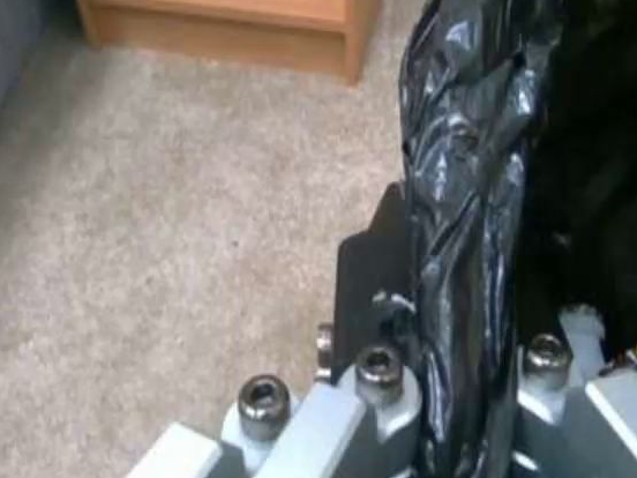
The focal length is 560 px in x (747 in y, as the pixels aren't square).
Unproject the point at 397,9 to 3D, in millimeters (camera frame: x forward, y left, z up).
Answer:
(811, -116, 251)

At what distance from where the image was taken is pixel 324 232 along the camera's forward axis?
56.4cm

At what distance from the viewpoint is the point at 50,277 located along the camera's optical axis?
55.0 centimetres

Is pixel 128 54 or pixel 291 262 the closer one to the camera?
pixel 291 262

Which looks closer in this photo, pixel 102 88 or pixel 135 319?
pixel 135 319

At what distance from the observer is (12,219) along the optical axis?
599 mm

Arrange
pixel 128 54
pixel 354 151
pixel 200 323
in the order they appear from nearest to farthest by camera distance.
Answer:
pixel 200 323 < pixel 354 151 < pixel 128 54

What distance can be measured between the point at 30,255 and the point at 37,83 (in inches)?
9.89

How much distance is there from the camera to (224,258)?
0.554 meters

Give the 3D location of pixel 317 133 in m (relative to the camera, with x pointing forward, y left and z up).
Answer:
(0.656, 0.000, 0.093)

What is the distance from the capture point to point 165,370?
48.5 cm

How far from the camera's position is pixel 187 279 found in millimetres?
539

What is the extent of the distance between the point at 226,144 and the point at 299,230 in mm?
142

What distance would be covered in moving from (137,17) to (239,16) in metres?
0.151

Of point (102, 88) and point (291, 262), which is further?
point (102, 88)

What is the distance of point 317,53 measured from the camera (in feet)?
2.354

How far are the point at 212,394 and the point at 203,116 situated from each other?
0.306m

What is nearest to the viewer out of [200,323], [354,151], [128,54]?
[200,323]

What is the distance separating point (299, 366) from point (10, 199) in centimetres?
36.4

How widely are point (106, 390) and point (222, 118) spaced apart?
0.972 feet

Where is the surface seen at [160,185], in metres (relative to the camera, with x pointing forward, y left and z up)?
(0.619, 0.171, 0.044)

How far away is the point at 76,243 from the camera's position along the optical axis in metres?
0.574

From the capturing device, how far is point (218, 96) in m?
0.707
